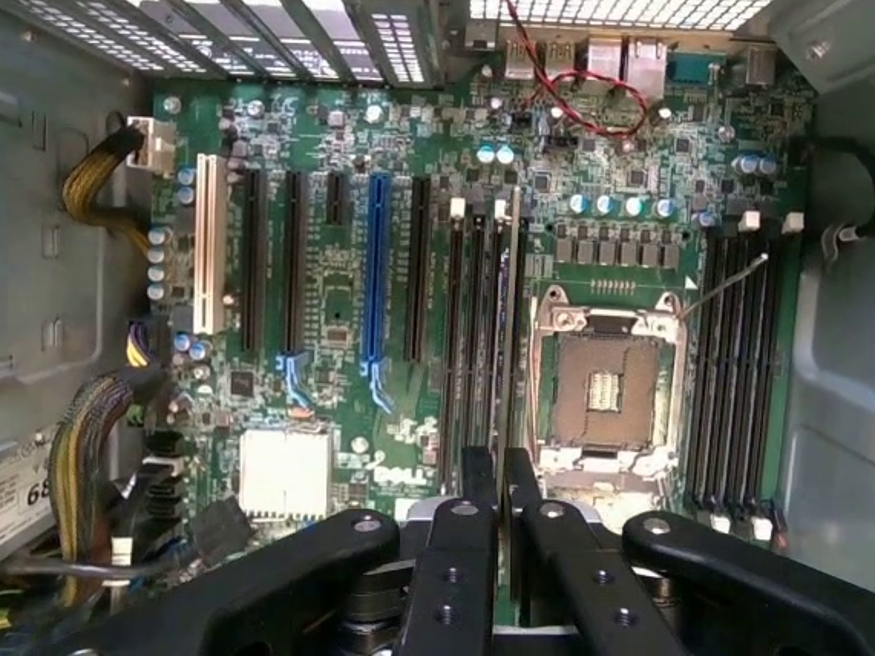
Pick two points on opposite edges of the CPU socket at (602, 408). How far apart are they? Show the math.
Real size ~ 7.5 cm
Edge pixels: (529, 405), (679, 413)
Size in the image = sqrt((679 - 529)**2 + (413 - 405)**2) = 150 px
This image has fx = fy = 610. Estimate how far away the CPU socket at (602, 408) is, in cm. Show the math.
Distance from the camera = focal length * real size / size in the image = 610 * 7.5 / 150 = 30.5 cm
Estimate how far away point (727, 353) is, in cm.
29.4
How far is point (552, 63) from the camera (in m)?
0.274
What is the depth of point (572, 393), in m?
0.300
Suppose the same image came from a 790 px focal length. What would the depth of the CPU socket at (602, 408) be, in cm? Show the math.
Distance from the camera = focal length * real size / size in the image = 790 * 7.5 / 150 = 39.5 cm
